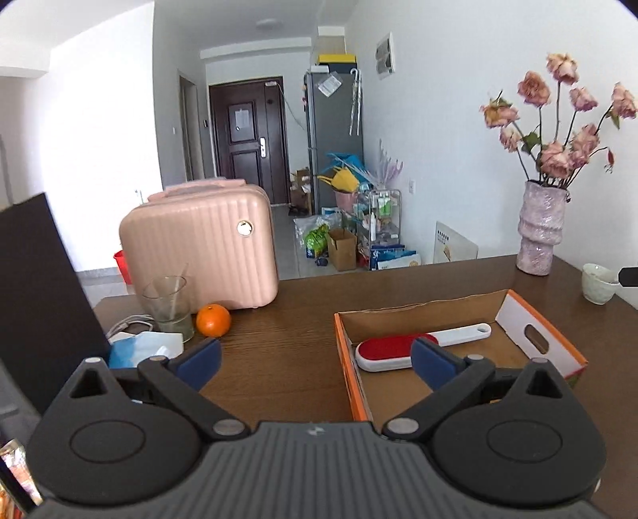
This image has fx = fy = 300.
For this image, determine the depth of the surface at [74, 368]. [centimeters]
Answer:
approx. 27.2 cm
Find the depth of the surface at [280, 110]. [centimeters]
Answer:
approx. 421.1 cm
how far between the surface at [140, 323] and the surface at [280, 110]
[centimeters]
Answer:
approx. 447.8 cm
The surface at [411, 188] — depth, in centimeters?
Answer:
approx. 194.8 cm
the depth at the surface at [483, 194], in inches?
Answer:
approx. 46.3 in
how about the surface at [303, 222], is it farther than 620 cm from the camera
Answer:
no
